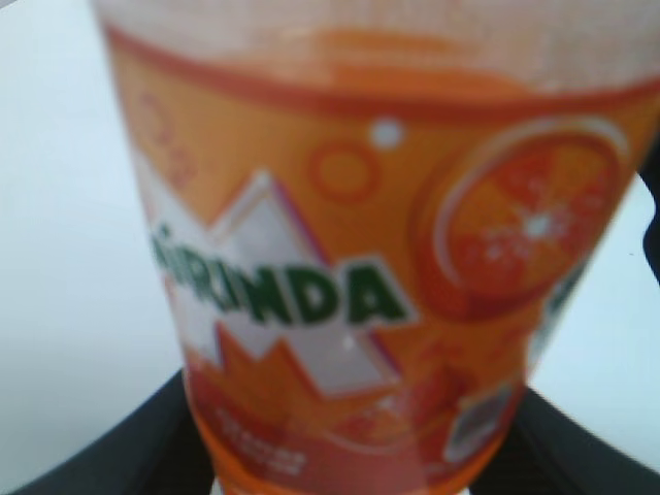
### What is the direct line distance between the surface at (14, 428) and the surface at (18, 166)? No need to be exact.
7in

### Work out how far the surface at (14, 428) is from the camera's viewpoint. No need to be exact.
7in

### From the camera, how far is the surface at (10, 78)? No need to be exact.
13in

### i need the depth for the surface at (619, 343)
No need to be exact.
9in

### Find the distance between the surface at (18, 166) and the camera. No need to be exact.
12in

